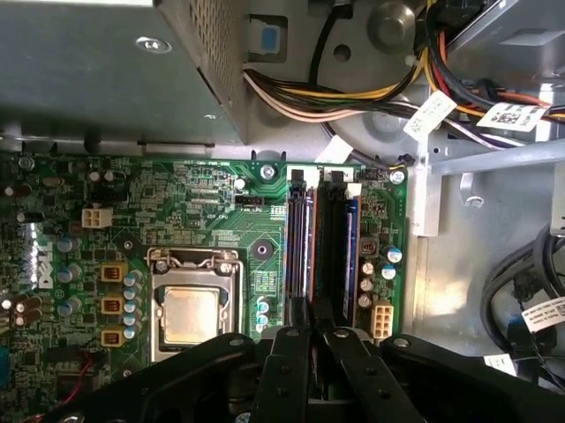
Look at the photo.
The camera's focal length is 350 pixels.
From this vantage point, how far off is the processor at column 190, row 317? Around 19.3 centimeters
Work out whether the power supply box at column 98, row 70 or the point at column 297, row 58 is the more distant one. The point at column 297, row 58
In three-dimensional space, how far apart are the point at column 161, row 269 and the power supply box at column 98, row 70? Around 13.2 centimeters
How far are the processor at column 190, row 317 and the point at column 239, row 63 from each other? Around 13.5 centimeters
What is the distance between the camera and the point at column 223, row 113? Around 12.2 centimeters
Give the depth of the point at column 239, row 63 relative to the camera. Around 15.8 centimeters
Give the 3D distance separating the point at column 46, row 191 and the point at column 37, row 105. Around 9.2 centimeters
camera to the point at column 46, row 191 longer than camera to the point at column 37, row 105? Reply YES or NO. YES
